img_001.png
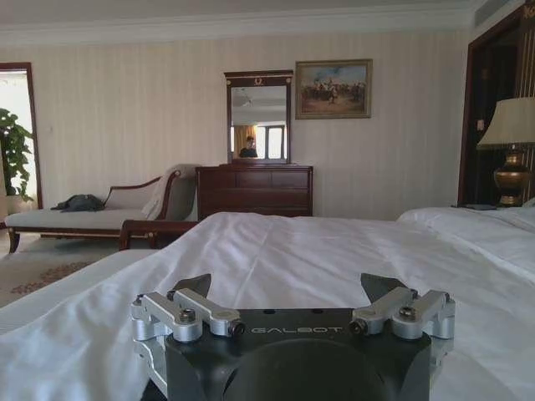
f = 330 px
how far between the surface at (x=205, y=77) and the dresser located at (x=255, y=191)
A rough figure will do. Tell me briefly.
Best guess: 1.4 metres.
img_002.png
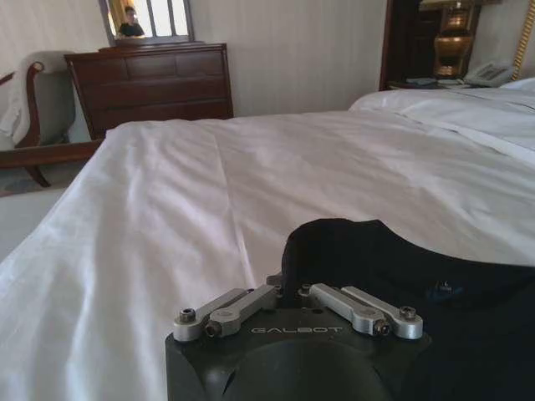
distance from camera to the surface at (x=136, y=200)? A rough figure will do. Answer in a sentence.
The camera is 0.7 metres from the surface at (x=136, y=200).
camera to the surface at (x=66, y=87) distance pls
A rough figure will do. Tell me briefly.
2.5 metres, roughly.
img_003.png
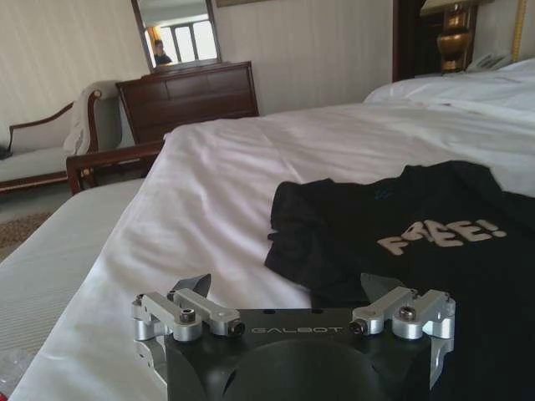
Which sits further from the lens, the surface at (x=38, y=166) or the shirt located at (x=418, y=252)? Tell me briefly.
Probably the surface at (x=38, y=166).
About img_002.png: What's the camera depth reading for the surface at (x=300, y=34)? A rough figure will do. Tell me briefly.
Roughly 3.0 metres from the viewpoint.
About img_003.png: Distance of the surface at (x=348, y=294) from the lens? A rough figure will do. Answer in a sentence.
I'd say 0.3 metres.
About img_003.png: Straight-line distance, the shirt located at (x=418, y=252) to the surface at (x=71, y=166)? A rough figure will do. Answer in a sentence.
It's about 1.6 metres.
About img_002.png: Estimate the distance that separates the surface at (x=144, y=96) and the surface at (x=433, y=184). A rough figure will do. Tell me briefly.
Approximately 2.4 metres.
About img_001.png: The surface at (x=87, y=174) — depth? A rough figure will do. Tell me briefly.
3.8 metres or so.
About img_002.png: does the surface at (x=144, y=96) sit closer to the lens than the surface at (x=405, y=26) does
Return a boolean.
True
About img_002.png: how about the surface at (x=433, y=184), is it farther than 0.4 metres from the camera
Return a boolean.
True
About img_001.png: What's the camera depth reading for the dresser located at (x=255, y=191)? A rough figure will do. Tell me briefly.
About 3.2 metres.
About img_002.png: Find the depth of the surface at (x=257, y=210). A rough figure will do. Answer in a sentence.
It's about 0.6 metres away.
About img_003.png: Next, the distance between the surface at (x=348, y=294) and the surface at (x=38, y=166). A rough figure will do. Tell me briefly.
Looks like 3.0 metres.
